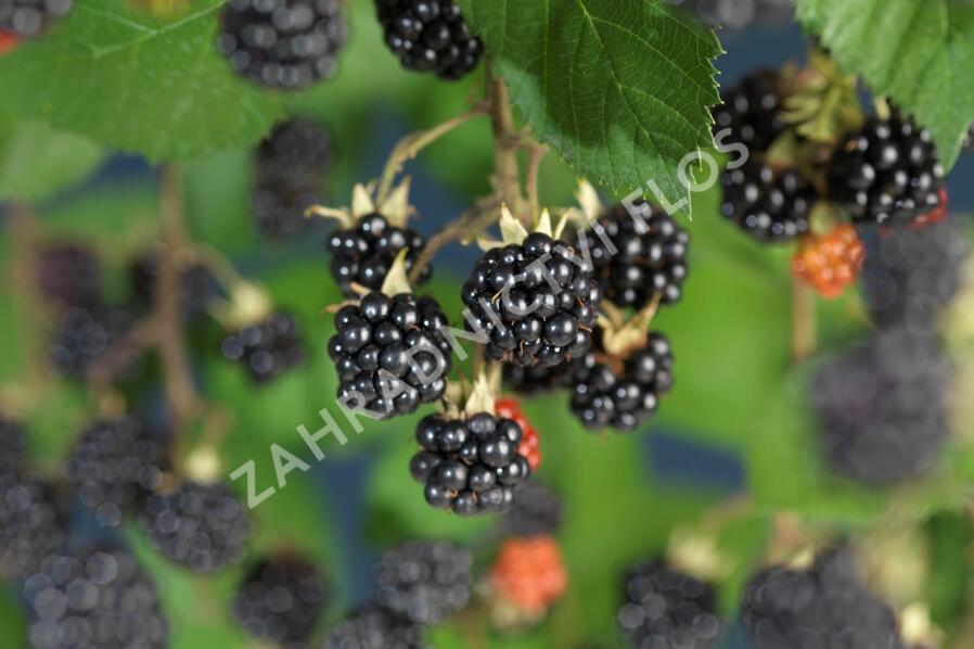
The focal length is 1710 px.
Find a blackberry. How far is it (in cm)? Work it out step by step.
Pixel: (883, 407)
Edges: (858, 481), (908, 331)
Size in pixels = sqrt((908 - 858)^2 + (481 - 331)^2) = 158 px
Real size: about 2.2 cm
Distance = focal length * real size / size in pixels = 1710 * 2.2 / 158 = 23.8 cm
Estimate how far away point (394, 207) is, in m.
0.182
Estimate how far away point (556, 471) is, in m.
0.269
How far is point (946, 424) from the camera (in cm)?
23.4
